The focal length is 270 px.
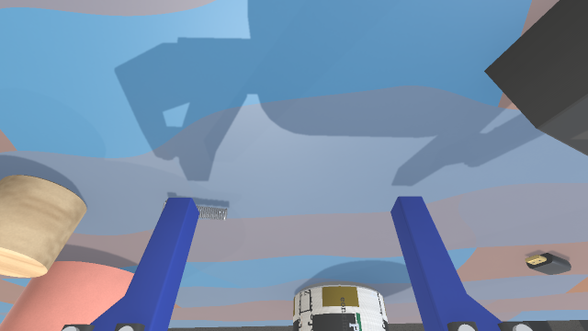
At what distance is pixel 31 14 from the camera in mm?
69

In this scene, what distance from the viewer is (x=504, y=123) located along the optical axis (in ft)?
0.30

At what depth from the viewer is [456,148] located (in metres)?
0.10

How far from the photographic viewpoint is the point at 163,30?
0.234ft

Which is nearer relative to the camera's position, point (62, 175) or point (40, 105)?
point (40, 105)

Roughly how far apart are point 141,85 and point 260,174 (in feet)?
0.17

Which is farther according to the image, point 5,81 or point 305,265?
point 305,265

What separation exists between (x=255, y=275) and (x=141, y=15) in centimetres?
17.8

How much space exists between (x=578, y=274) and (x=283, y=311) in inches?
9.18

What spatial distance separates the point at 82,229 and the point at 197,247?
0.211ft

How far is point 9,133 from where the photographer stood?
0.10 meters

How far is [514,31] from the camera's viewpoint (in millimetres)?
69

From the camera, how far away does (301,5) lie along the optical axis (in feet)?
0.22

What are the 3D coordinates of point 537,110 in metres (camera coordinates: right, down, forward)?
(0.055, -0.012, 0.061)

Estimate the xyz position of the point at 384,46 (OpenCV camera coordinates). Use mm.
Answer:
(25, -32, 73)

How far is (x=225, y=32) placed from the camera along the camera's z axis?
71 millimetres

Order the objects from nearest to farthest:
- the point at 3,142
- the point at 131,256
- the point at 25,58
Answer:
the point at 25,58
the point at 3,142
the point at 131,256
